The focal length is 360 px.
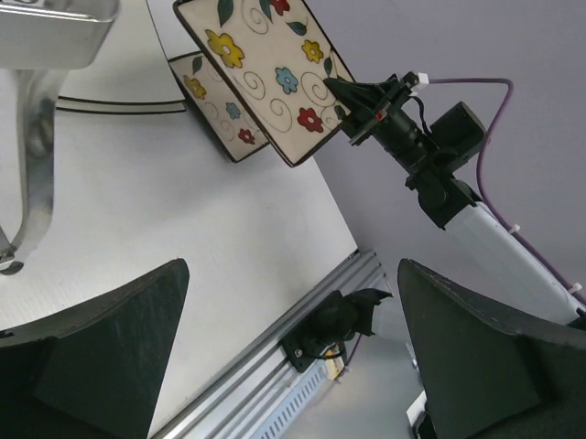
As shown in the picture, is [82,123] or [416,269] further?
[82,123]

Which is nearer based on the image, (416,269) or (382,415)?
(416,269)

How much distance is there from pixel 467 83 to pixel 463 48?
0.212ft

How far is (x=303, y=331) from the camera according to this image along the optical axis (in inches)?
25.70

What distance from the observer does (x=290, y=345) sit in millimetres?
622

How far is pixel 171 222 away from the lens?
0.541 meters

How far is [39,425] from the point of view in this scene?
0.068 metres

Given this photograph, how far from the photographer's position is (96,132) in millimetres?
499

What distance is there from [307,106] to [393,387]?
0.658 metres

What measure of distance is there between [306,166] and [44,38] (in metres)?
0.715

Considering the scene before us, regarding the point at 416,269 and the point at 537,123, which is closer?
the point at 416,269

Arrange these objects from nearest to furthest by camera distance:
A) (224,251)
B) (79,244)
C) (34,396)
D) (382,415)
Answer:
(34,396) < (79,244) < (224,251) < (382,415)

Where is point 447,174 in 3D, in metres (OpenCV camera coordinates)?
(0.213, -0.071, 0.501)

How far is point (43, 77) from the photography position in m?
0.209

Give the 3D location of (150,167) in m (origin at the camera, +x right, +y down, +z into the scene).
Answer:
(-0.219, -0.087, 0.543)

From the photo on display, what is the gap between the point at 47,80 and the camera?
21.2cm

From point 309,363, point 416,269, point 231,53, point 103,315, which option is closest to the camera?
point 103,315

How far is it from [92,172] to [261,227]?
0.965 feet

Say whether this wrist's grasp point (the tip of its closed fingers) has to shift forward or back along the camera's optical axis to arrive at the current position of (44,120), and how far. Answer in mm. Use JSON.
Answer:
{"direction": "forward", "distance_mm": 86}

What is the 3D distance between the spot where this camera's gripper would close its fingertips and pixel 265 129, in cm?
28.0

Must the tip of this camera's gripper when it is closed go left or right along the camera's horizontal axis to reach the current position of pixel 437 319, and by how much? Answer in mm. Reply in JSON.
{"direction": "right", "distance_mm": 45}

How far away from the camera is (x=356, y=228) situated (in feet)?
3.037

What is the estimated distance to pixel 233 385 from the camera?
20.84 inches

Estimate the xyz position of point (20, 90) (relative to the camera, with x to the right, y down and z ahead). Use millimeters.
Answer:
(-168, -82, 217)

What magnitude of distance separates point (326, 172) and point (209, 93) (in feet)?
1.219

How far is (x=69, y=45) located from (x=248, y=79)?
288 mm

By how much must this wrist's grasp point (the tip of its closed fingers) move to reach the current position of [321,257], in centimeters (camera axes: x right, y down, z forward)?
(5.9, 5.2, 62.3)
